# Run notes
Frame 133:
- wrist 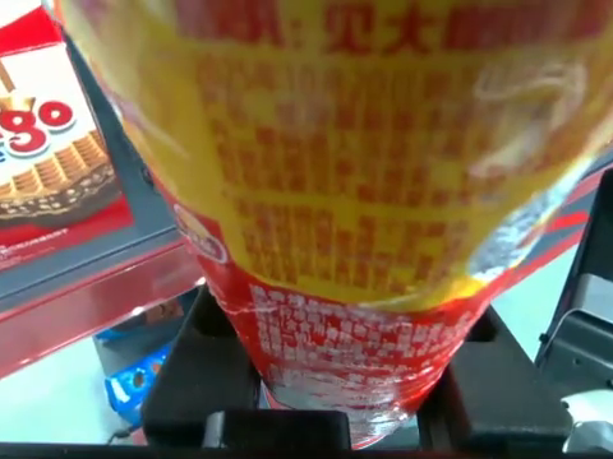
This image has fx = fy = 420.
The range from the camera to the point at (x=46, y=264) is 234 mm.
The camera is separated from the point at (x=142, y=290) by 265 mm.
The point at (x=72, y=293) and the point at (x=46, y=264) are 23 mm apart.
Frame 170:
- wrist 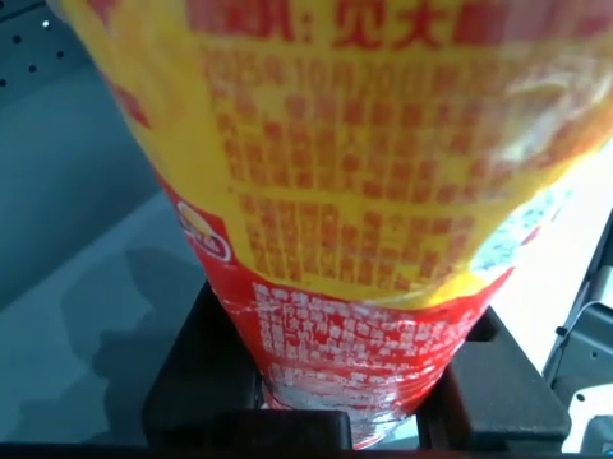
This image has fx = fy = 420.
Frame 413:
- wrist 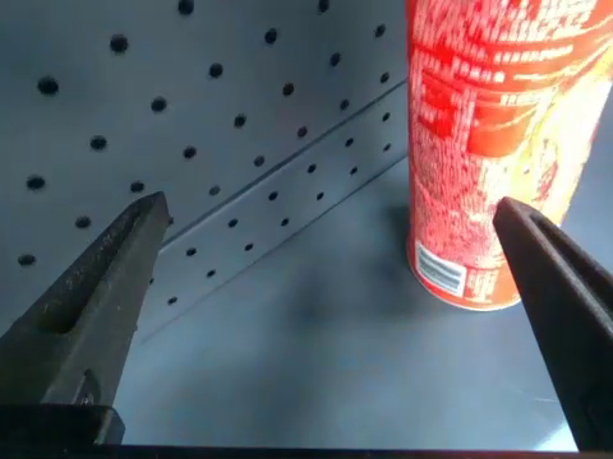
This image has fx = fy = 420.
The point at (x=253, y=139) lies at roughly 181 mm from the camera.
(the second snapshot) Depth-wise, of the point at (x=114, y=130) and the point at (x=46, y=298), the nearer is the point at (x=46, y=298).
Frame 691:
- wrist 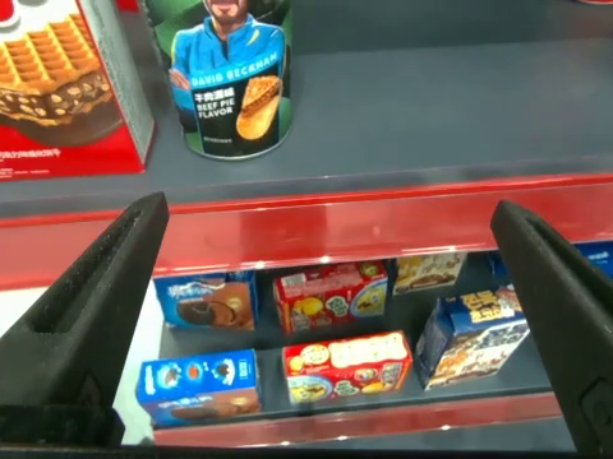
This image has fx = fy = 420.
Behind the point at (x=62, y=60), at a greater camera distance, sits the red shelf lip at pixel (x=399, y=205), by 48 mm.
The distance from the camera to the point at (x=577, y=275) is 98 mm.
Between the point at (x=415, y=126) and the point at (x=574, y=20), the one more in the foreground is the point at (x=415, y=126).
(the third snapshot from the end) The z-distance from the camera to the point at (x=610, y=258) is 404 mm.
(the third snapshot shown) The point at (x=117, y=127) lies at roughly 142 mm from the camera.
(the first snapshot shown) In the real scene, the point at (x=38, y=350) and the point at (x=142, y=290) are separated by 67 mm, point to point.
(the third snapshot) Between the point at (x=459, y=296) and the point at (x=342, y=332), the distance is 57 mm.
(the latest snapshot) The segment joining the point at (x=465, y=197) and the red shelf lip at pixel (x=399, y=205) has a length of 37 mm.
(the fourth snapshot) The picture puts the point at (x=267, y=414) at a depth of 508 mm.
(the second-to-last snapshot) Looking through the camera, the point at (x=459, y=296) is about 194 mm away.
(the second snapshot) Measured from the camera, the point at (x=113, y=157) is 292 mm away.
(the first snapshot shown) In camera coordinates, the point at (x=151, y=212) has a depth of 267 mm.
